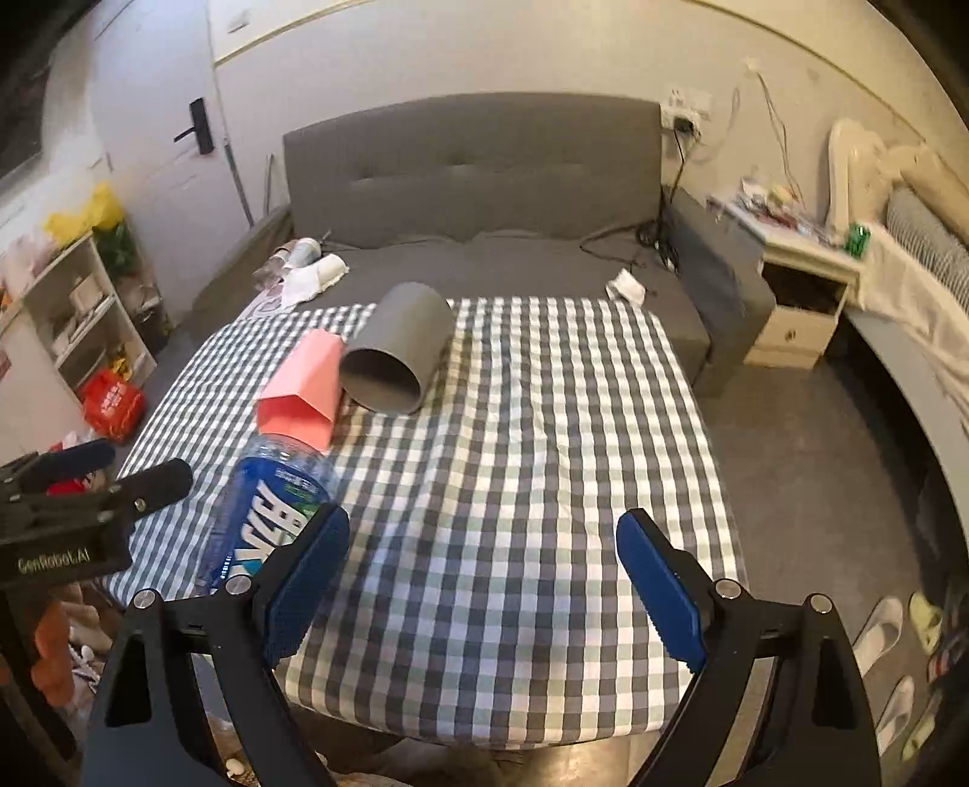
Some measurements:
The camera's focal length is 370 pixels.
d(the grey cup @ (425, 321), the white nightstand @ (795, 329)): 1.210m
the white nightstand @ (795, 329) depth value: 0.871m
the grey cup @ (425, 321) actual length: 0.115m
